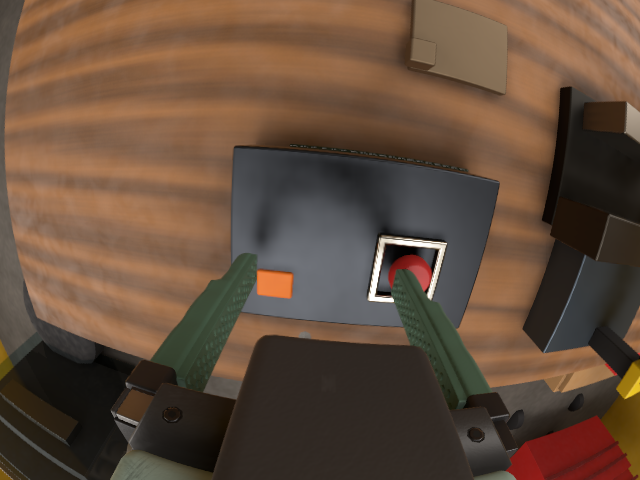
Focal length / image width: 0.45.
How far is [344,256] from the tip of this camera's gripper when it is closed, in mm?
26

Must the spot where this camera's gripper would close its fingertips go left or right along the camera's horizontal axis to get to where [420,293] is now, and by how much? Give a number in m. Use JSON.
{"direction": "right", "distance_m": 0.047}

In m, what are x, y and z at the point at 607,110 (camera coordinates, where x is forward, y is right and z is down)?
(0.144, 0.253, -0.114)

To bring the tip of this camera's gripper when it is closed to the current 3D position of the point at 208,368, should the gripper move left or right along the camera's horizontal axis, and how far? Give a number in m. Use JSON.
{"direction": "left", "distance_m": 0.043}

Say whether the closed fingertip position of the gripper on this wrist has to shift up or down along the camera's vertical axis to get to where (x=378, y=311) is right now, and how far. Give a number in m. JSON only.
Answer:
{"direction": "down", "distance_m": 0.032}

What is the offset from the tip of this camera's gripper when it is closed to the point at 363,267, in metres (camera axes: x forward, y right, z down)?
(0.023, 0.026, -0.002)

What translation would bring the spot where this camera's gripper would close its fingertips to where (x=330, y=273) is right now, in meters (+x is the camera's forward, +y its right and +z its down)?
(0.025, 0.004, 0.002)

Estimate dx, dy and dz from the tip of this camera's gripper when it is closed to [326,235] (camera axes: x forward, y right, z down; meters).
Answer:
(0.017, 0.001, -0.023)

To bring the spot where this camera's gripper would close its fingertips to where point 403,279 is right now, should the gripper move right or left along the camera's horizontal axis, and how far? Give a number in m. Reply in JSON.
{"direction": "right", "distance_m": 0.042}

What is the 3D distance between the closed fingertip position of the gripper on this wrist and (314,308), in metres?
0.05

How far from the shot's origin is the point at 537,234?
9.30 inches

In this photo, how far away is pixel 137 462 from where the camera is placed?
34 mm

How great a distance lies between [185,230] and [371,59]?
0.22m

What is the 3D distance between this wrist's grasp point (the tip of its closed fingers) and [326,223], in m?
0.03

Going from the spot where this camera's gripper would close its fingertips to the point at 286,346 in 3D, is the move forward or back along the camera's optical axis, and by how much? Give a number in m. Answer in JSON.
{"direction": "back", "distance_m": 0.122}

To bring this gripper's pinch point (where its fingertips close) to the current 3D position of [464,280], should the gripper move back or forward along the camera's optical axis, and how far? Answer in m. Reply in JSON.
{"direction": "forward", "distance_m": 0.026}

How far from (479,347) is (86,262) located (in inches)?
18.39

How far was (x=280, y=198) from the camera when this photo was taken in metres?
0.18

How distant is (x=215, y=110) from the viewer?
8.24 inches
